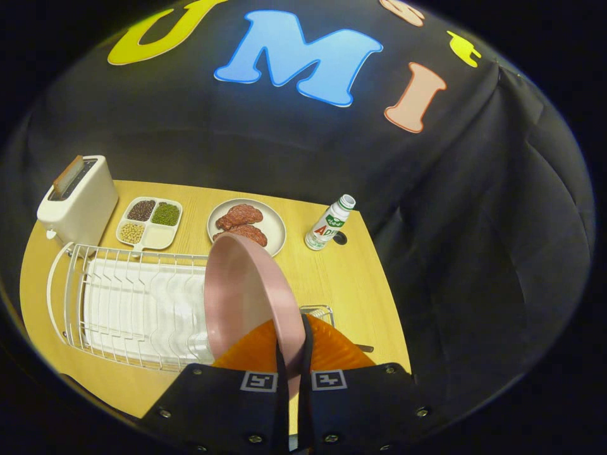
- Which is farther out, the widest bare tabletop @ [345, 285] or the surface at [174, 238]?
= widest bare tabletop @ [345, 285]
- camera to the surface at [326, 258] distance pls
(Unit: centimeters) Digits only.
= 58.2
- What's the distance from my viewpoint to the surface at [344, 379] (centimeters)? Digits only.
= 5.9
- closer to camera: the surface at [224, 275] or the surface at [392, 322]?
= surface at [224, 275]
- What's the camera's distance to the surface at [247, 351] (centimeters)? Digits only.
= 8.7
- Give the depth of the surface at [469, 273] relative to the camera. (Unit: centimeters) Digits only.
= 56.4
